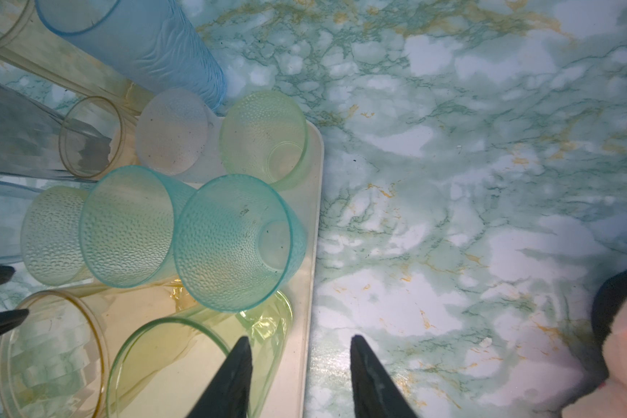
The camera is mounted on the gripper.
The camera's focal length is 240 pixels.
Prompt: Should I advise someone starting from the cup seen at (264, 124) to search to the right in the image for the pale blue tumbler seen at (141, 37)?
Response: No.

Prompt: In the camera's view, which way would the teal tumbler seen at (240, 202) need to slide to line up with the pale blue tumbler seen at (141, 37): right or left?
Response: Left.

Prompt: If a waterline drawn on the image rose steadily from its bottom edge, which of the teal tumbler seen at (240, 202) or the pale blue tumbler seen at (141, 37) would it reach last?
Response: The pale blue tumbler.

